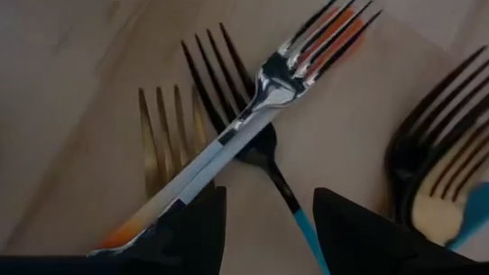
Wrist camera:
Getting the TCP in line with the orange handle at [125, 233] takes 0.054 m to the left and 0.007 m down.
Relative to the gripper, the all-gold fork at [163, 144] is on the left.
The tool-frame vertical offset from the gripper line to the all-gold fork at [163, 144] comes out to 0.019 m up.
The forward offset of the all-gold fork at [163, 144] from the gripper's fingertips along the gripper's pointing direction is 0.012 m.
